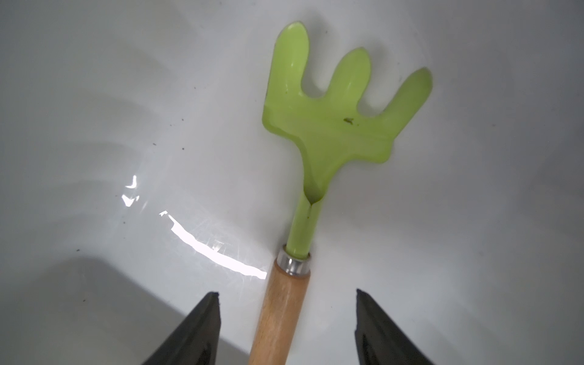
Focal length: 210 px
<question>What distance is the wooden handle located at [286, 286] from the robot's fingertips in m? A rough figure will do. Digits only.</question>
<answer>0.02</answer>
